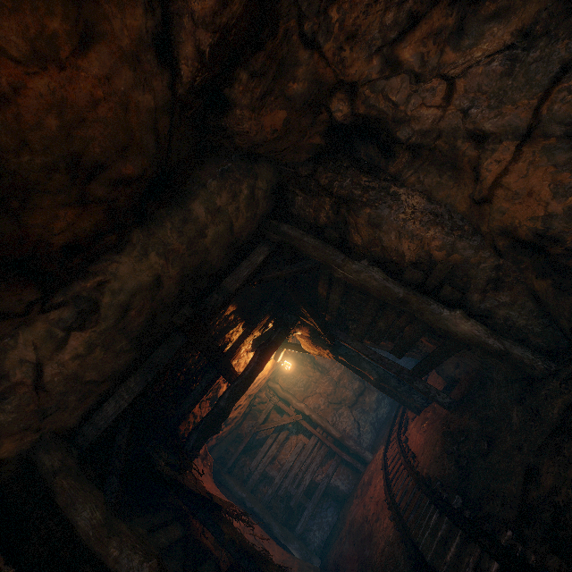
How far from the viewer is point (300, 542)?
9031 millimetres

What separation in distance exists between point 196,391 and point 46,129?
15.3 feet

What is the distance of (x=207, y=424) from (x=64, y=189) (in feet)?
15.9

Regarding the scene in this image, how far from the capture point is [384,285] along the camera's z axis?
158 inches

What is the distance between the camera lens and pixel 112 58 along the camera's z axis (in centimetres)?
245

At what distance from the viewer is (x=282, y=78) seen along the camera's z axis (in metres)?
3.46

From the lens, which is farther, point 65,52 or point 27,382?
point 27,382

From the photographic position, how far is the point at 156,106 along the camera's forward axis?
2955mm

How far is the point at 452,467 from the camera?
14.5ft

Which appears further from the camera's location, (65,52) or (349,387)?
(349,387)

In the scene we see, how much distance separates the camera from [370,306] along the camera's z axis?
197 inches

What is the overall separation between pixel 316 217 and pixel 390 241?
1297 mm

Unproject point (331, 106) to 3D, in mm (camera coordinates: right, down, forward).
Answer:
(608, -2416, 3855)

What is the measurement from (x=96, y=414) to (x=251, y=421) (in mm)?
8846

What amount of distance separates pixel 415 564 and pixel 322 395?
835 centimetres

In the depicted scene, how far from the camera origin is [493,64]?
313 centimetres

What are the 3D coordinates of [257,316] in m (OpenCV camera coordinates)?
(-0.63, 0.69, 6.36)

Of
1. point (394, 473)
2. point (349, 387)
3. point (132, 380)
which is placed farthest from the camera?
point (349, 387)

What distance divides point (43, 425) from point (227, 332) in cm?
321

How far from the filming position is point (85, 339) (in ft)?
10.9

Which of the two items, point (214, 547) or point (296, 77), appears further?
point (214, 547)

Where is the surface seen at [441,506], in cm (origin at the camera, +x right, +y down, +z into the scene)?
(204, 289, 375)

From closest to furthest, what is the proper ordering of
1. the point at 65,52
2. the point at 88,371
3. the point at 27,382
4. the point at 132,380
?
1. the point at 65,52
2. the point at 27,382
3. the point at 88,371
4. the point at 132,380
